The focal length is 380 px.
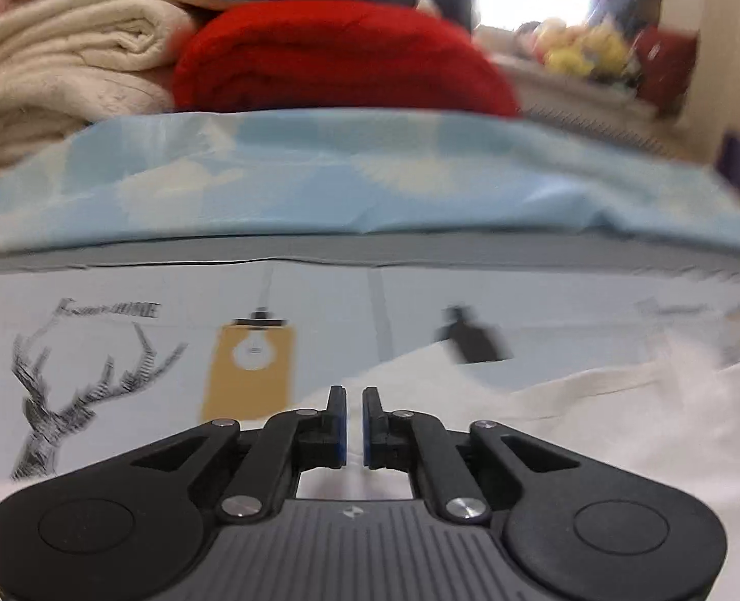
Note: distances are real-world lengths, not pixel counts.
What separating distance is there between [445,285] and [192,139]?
388 millimetres

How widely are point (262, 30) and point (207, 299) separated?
0.375 m

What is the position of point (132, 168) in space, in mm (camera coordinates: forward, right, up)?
(409, -311, 176)

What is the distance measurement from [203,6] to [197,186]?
380 mm

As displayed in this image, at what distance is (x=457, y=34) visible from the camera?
427 mm

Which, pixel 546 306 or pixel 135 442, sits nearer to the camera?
pixel 135 442

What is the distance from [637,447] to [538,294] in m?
0.155

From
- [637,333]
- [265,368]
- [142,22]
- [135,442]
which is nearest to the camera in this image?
[135,442]

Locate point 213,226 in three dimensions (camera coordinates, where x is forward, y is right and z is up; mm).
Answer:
(344, -152, 73)

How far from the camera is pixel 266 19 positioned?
1.270ft

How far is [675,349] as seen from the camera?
0.256 metres

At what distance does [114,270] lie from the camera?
30.1cm

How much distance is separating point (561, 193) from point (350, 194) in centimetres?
25.3

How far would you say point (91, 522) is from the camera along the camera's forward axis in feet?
0.144

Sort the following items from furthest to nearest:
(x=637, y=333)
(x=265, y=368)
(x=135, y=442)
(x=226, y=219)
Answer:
(x=226, y=219) > (x=637, y=333) > (x=265, y=368) > (x=135, y=442)

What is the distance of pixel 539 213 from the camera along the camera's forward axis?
39.5cm

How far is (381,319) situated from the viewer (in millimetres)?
273

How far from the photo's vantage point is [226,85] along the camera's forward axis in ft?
1.476

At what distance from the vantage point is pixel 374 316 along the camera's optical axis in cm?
27.4

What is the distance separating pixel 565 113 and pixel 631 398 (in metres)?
1.003

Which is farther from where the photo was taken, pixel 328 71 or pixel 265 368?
pixel 328 71

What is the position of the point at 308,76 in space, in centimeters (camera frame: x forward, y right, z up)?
(45.2, -8.2, 30.8)

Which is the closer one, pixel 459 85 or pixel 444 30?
pixel 444 30
